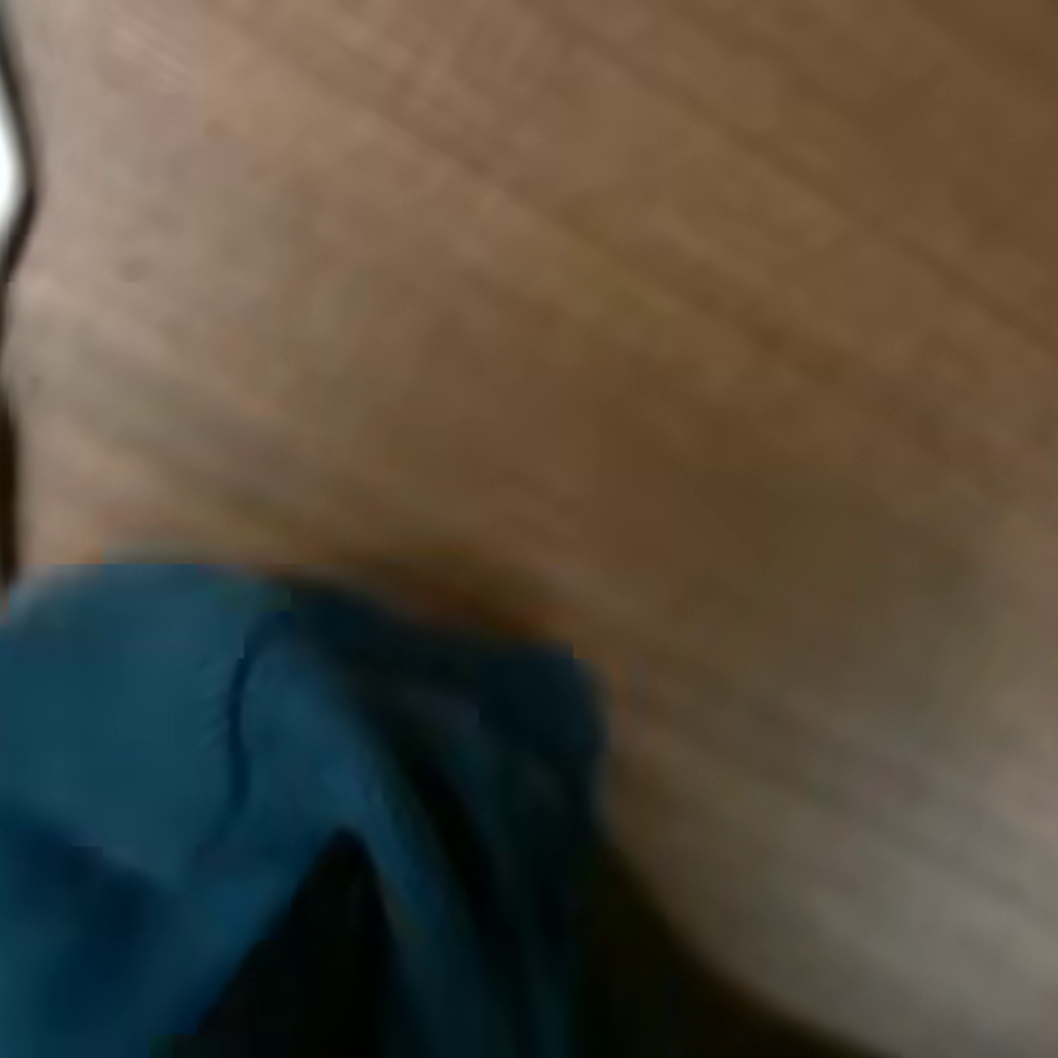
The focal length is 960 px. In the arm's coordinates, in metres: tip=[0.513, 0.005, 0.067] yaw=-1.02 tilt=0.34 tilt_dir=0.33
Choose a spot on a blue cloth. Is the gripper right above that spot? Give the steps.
Blue cloth: at (127, 853)
Spot straight below the gripper: (442, 683)
Error right in the picture: about -0.049 m
Error up in the picture: about -0.022 m
Picture right, in the arm's axes = (cos(yaw), sin(yaw)) = (cos(-1.02), sin(-1.02)) = (0.523, -0.852)
Picture up, in the arm's axes = (-sin(yaw), cos(yaw)) = (0.852, 0.523)
Move = error right * picture right + error up * picture up = -0.049 * (0.523, -0.852) + (-0.022) * (0.852, 0.523) = (-0.044, 0.030) m
Goal = tip + move = (0.513, 0.005) + (-0.044, 0.030) = (0.469, 0.035) m
Distance to move = sqrt((-0.044)^2 + 0.030^2) = 0.053 m
Lined up (within 0.02 m)? 0.053 >= 0.02, so no
